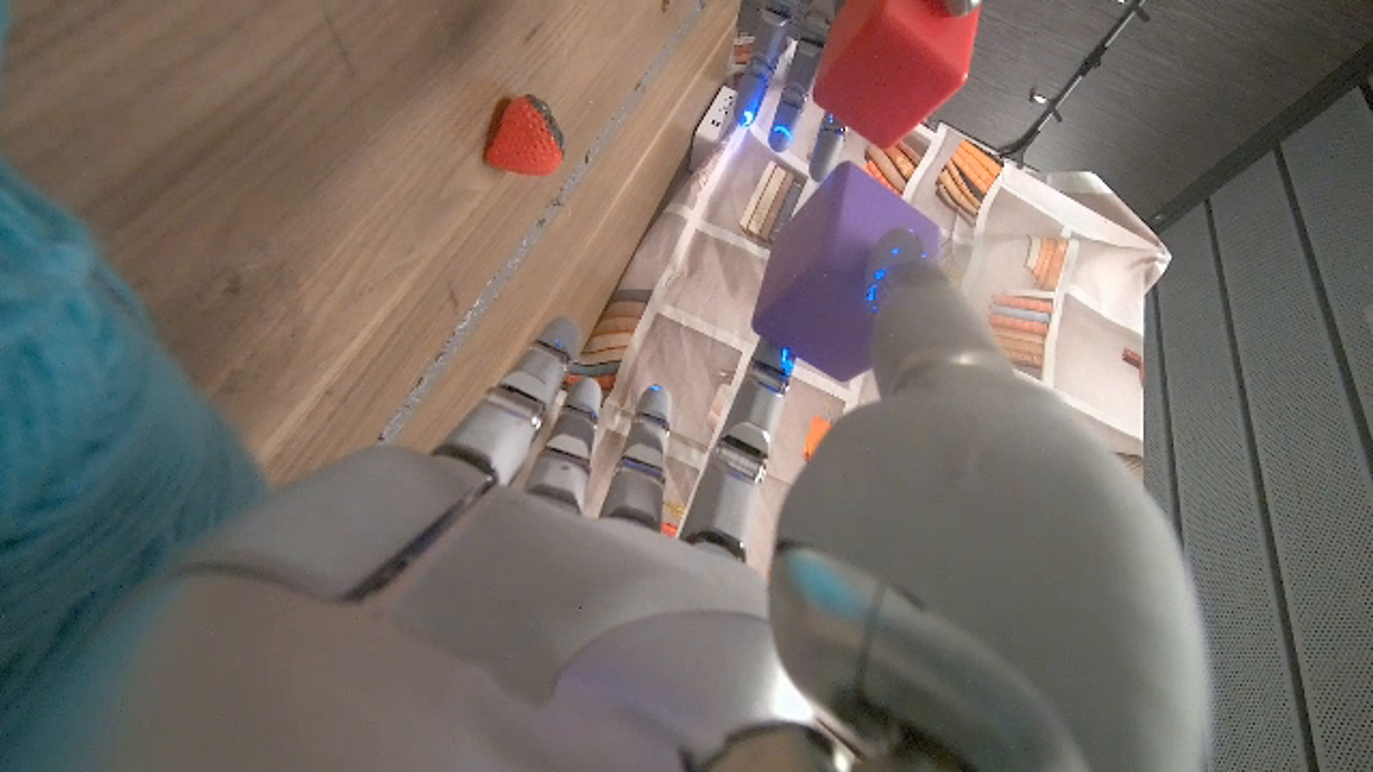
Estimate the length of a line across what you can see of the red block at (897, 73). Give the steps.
Actual size: about 5.3 cm
Edge pixels: (816, 73), (968, 73)
Size in the image = 968 - 816 = 152 px
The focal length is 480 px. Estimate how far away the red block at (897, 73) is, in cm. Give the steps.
Distance = focal length * actual size / size in the image = 480 * 5.3 / 152 = 16.7 cm
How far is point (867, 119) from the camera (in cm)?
18.8
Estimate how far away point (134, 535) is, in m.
0.097
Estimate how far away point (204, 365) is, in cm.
19.1
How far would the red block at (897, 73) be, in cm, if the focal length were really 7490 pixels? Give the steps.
Distance = focal length * actual size / size in the image = 7490 * 5.3 / 152 = 261.2 cm
